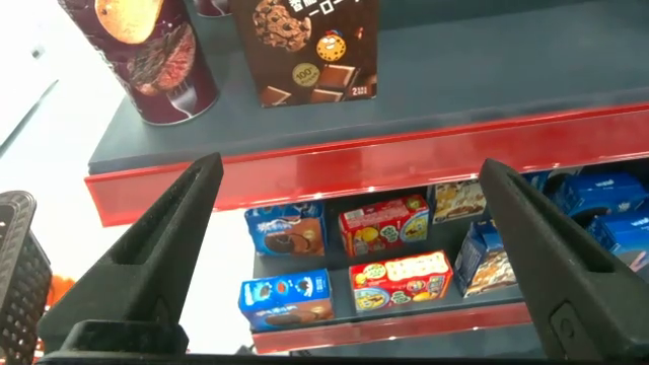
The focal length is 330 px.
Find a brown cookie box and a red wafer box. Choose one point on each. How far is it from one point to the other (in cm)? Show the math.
Brown cookie box: pixel (307, 70), depth ~ 22.4 cm
Red wafer box: pixel (409, 279), depth ~ 46.1 cm
Gap in the image plane ~ 24.4 cm
Depth gap = 46.1 - 22.4 = 23.7 cm
Straight-line distance = sqrt(gap in the image plane**2 + depth gap**2) = sqrt(24.4**2 + 23.7**2) = 34.0 cm
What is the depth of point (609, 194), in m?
0.484
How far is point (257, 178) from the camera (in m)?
0.231
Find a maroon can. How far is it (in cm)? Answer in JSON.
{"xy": [140, 33], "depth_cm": 20.2}
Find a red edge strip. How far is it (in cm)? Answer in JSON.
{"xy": [508, 314], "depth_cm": 51.8}
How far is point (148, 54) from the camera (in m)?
0.212
